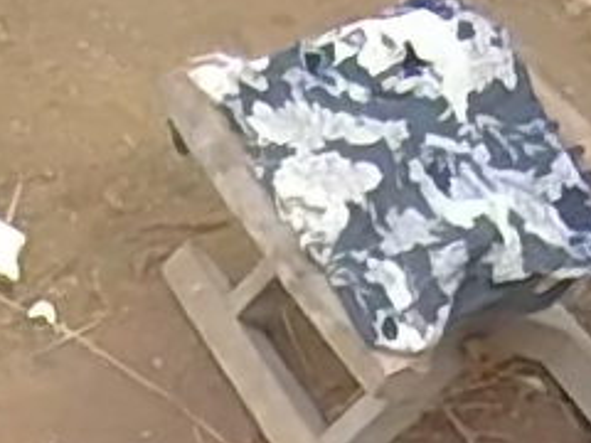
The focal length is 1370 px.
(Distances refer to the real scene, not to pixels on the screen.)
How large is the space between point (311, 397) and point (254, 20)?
42.3 cm

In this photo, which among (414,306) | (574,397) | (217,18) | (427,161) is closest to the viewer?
(414,306)

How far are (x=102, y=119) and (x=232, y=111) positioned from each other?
0.30m

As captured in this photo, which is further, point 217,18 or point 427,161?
point 217,18

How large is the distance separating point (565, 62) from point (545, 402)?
397 millimetres

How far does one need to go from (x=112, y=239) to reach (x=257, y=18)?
11.22 inches

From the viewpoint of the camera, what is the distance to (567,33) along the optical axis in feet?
4.07

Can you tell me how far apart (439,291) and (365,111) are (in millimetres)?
154

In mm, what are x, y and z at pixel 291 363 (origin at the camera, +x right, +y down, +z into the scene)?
(-2, 94, 909)

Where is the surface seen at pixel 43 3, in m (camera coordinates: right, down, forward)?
(-0.215, -0.185, 1.173)

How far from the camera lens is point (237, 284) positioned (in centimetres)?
92.8

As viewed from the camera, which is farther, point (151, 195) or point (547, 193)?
point (151, 195)

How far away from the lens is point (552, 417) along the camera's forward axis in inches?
34.91

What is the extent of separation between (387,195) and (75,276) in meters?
0.32

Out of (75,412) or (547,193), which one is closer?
(547,193)

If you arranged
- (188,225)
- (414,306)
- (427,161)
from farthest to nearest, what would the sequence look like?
(188,225)
(427,161)
(414,306)

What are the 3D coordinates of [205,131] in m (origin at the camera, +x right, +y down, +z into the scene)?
(-0.053, -0.053, 0.816)

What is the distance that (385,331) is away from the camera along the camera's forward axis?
2.266 ft

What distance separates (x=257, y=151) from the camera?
0.79 meters

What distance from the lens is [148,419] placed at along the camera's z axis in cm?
91.2

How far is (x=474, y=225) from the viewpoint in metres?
0.75

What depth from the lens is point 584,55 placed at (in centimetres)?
120.5

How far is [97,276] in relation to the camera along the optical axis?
3.255ft
